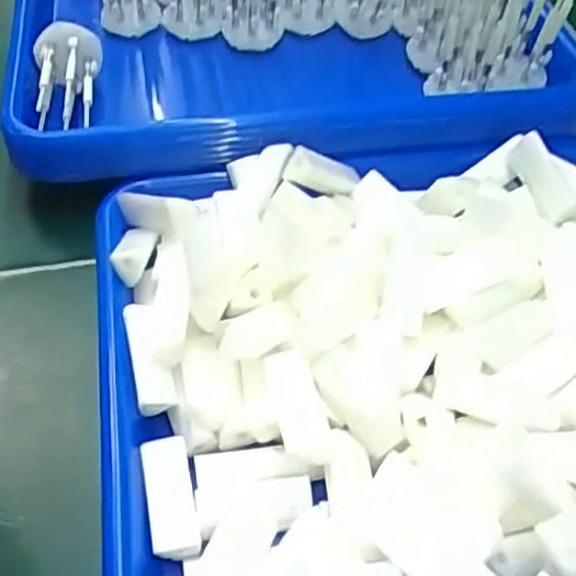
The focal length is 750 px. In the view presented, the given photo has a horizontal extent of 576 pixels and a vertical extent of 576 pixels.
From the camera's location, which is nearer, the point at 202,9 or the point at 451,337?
the point at 451,337

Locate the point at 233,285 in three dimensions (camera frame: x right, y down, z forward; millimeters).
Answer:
(-24, -1, 325)

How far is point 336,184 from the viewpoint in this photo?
0.38 m

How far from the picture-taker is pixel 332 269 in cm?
33.7

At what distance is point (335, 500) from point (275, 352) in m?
0.06

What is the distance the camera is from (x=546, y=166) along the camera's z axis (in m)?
0.39

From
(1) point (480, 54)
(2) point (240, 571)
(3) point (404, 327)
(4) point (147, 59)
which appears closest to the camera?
(2) point (240, 571)

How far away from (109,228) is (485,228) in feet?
0.61

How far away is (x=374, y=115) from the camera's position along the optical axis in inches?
16.19

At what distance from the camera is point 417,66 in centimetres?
46.6

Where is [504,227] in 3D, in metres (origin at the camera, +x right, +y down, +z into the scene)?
(0.099, -0.028, 0.355)

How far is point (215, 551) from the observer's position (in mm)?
270

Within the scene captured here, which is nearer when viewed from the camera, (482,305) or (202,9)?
(482,305)

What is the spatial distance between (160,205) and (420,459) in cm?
16.8

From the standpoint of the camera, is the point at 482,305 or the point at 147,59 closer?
the point at 482,305

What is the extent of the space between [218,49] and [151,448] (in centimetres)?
28.2

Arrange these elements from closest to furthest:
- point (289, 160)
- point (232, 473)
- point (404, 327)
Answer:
point (232, 473) → point (404, 327) → point (289, 160)

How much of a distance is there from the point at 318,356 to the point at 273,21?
253mm

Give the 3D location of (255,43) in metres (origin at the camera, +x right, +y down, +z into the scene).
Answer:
(-0.021, -0.152, 0.464)

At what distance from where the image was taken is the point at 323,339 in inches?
12.32

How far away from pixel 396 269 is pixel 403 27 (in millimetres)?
232

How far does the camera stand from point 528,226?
362 mm

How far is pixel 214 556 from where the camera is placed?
268 mm
